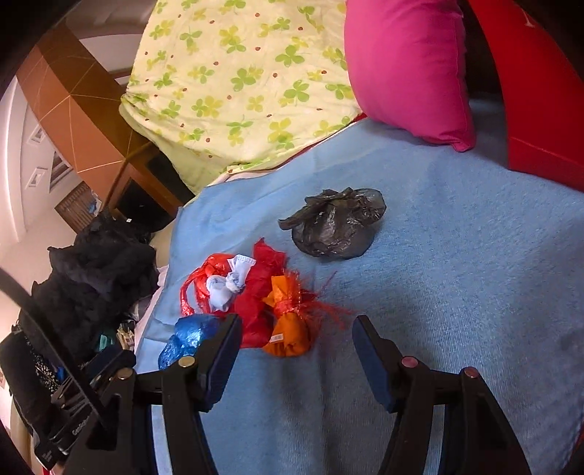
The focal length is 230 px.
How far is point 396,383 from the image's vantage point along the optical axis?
0.066 metres

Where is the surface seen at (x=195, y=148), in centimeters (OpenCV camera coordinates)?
(-38.8, -42.3, 73.2)

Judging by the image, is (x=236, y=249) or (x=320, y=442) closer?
(x=320, y=442)

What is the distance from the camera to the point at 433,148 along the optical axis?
23.4 cm

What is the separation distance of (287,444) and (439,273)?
0.176 meters

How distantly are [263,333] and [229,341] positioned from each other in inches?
3.99

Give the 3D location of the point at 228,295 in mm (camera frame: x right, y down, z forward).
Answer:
(-82, 47, 266)

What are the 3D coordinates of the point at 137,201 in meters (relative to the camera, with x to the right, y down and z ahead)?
(-0.780, -0.276, 0.882)

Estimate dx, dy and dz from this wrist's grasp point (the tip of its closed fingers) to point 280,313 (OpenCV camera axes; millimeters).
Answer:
(-13, 10, 51)

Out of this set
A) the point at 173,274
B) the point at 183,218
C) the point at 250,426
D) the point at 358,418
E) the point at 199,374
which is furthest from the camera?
the point at 183,218

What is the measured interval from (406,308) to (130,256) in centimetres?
80.2

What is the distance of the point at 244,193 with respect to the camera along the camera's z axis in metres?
0.568

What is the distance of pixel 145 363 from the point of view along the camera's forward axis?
363 mm

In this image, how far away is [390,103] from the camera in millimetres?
260

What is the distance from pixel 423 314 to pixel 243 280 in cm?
21.5

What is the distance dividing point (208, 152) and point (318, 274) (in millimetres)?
763

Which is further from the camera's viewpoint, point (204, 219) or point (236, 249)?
point (204, 219)

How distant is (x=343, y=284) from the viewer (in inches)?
7.62

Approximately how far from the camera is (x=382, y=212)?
17.4 cm

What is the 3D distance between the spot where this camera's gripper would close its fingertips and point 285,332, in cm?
4.7

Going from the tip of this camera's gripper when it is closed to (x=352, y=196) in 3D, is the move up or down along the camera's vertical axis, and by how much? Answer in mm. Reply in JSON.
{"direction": "up", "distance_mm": 90}

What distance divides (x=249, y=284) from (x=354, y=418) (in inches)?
6.37

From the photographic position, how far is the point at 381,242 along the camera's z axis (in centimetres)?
19.5

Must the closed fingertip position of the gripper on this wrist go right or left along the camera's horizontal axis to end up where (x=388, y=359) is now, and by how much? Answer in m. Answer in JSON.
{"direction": "right", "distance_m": 0.036}

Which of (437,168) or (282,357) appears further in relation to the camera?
(437,168)

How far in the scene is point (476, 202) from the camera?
15.4 cm

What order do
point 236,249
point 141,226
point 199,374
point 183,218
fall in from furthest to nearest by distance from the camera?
1. point 141,226
2. point 183,218
3. point 236,249
4. point 199,374
